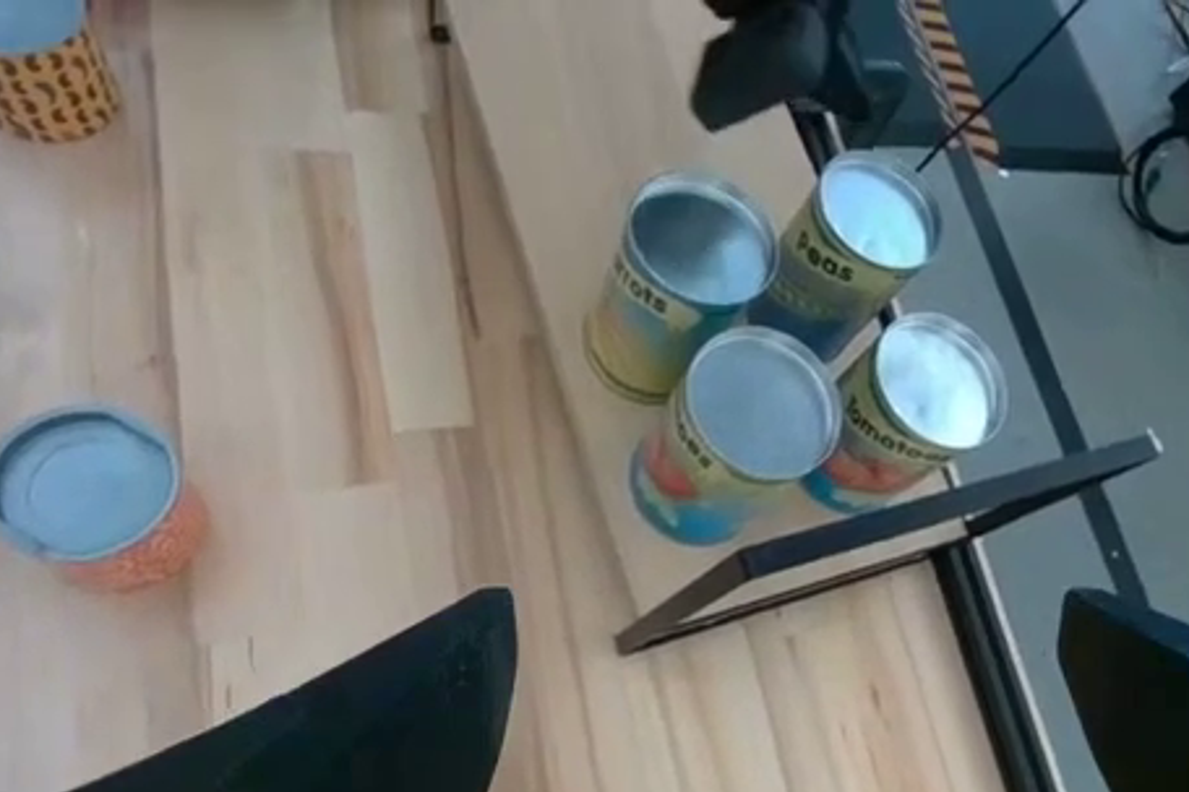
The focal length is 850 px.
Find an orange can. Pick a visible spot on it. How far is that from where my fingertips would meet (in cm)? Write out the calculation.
Where the fingertips would meet: at (803, 618), depth ~ 10.9 cm
Orange can: at (92, 504), depth ~ 33.2 cm
Ahead = object depth - fingertip depth = 33.2 - 10.9 = 22.3 cm
Right of the fingertips ~ -26.0 cm
Down from the fingertips ~ -0.7 cm
Straight-line distance = sqrt(ahead**2 + right**2 + down**2) = sqrt(22.3**2 + (-26.0)**2 + (-0.7)**2) = 34.3 cm
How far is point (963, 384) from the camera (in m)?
0.39
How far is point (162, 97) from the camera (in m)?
0.45
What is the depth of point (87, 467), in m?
0.34
